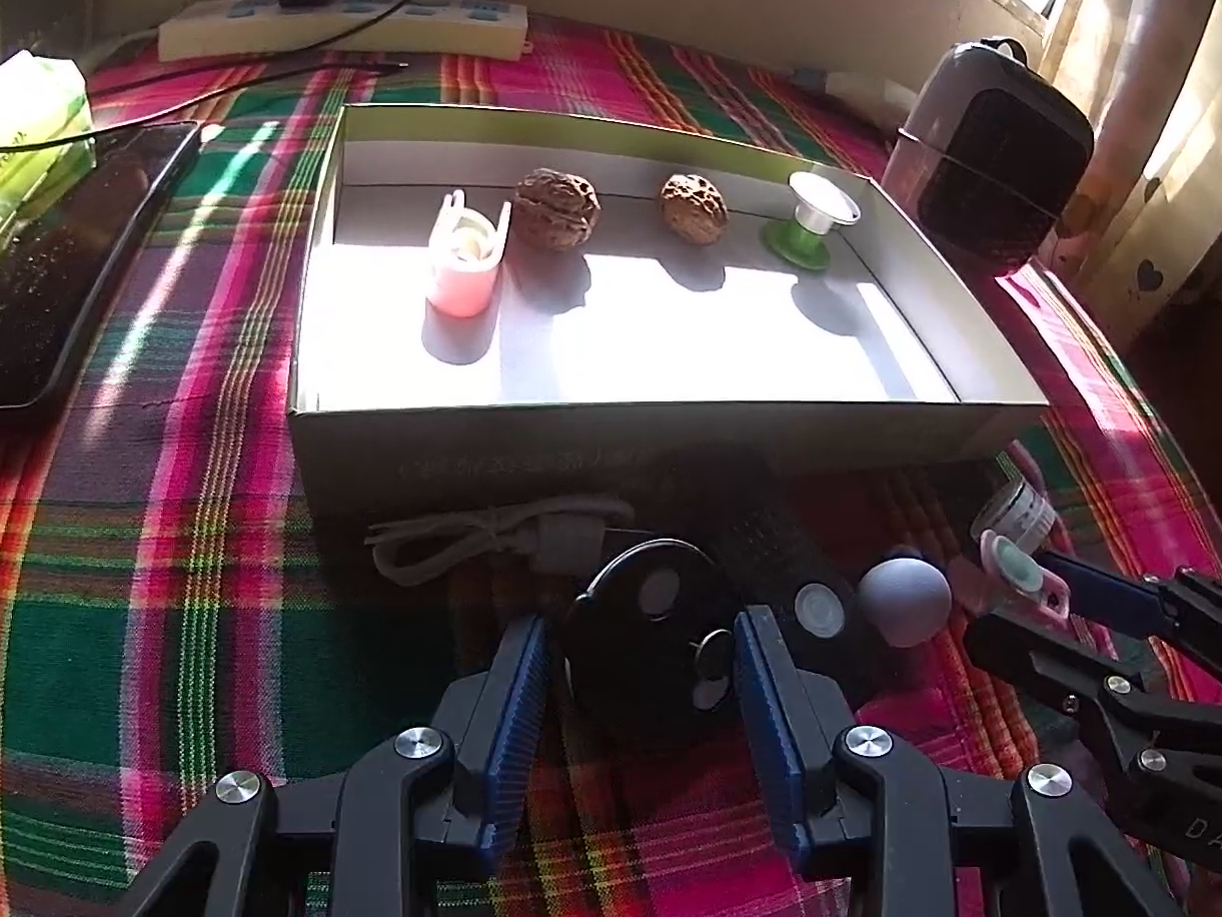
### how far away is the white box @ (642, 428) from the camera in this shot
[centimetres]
13.1

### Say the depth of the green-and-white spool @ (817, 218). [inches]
9.4

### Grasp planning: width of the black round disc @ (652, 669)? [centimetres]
3.7

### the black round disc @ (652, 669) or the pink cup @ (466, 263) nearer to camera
black round disc

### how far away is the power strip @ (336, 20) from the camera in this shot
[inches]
10.7

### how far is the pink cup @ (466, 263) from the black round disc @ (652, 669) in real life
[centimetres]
12.0

